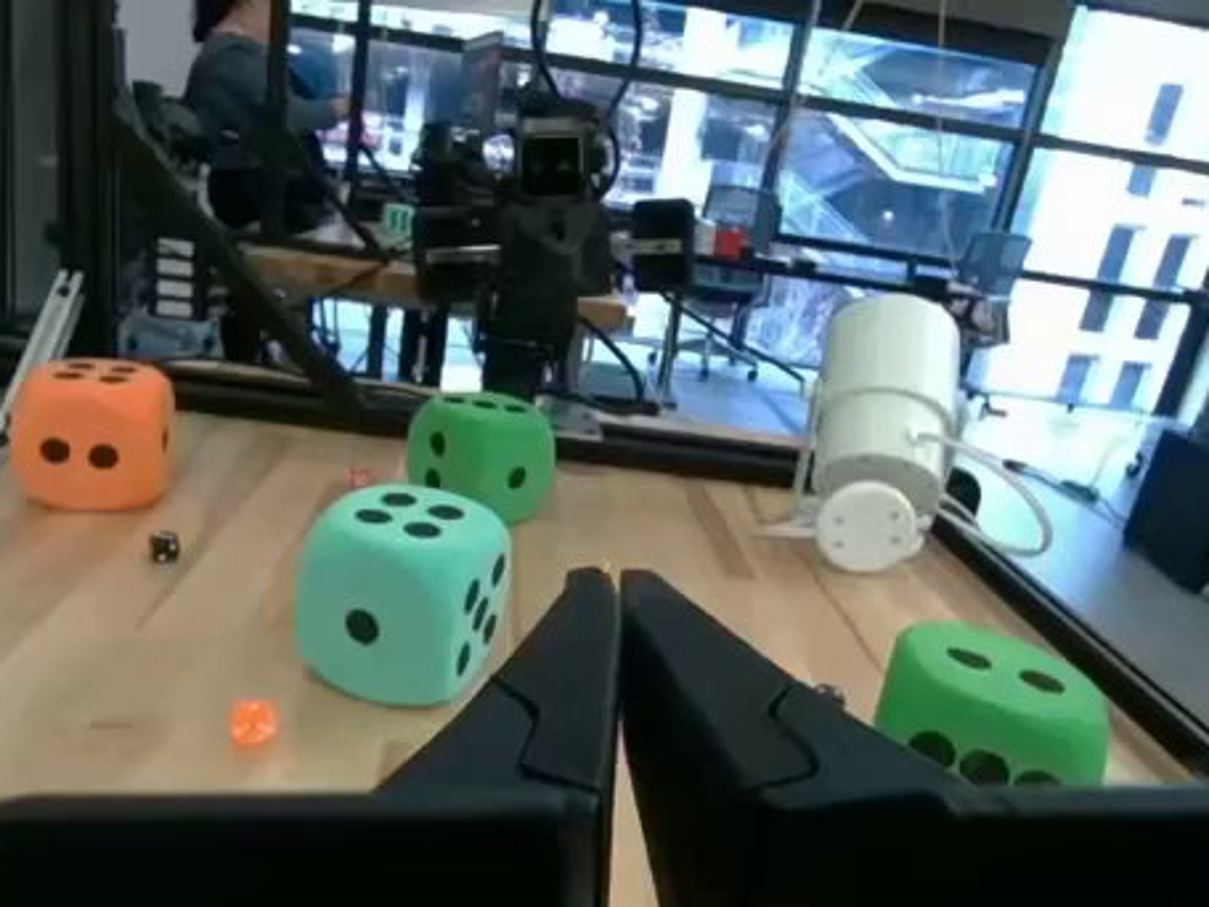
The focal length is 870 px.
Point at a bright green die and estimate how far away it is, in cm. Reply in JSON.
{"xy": [990, 704], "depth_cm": 31.8}
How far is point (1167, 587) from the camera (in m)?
3.230
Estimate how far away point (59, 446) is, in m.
0.514
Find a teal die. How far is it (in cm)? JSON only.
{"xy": [406, 547], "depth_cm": 37.4}
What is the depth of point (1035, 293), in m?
4.345
